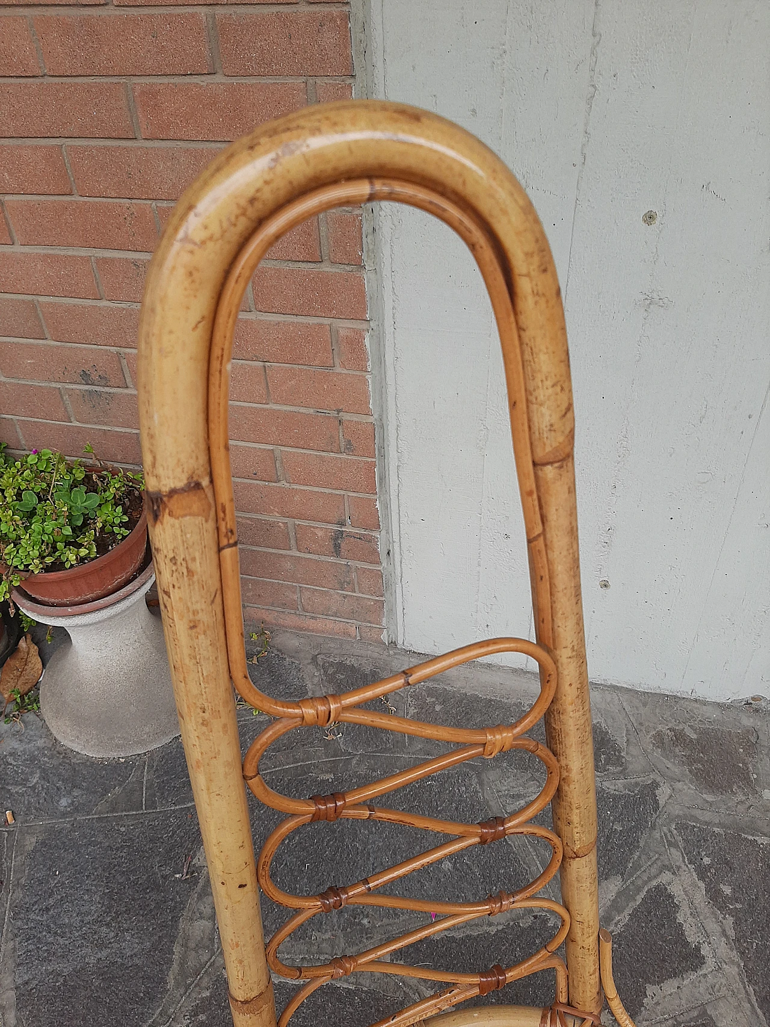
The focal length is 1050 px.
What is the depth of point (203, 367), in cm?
83.6
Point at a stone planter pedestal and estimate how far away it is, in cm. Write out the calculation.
Location: (107, 674)
Edges: (97, 600), (121, 754)
Apparent size = √((121 − 97)² + (754 − 600)²) = 156 px
Actual size ≈ 27.4 cm
Depth = focal length × actual size / apparent size = 1050 × 27.4 / 156 = 184.4 cm
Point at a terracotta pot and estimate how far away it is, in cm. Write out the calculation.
Location: (91, 573)
Edges: (37, 600), (146, 546)
Apparent size = √((146 − 37)² + (600 − 546)²) = 122 px
Actual size ≈ 19.6 cm
Depth = focal length × actual size / apparent size = 1050 × 19.6 / 122 = 168.7 cm
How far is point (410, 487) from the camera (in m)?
1.766
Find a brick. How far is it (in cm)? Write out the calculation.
Location: (124, 44)
Edges: (40, 42), (206, 44)
Apparent size = √((206 − 40)² + (44 − 42)²) = 166 px
Actual size ≈ 23.3 cm
Depth = focal length × actual size / apparent size = 1050 × 23.3 / 166 = 147.4 cm
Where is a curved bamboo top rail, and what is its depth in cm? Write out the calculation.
Location: (293, 178)
Edges: (143, 307), (531, 209)
Apparent size = √((531 − 143)² + (307 − 209)²) = 400 px
Actual size ≈ 31.4 cm
Depth = focal length × actual size / apparent size = 1050 × 31.4 / 400 = 82.4 cm
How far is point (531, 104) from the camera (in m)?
1.393
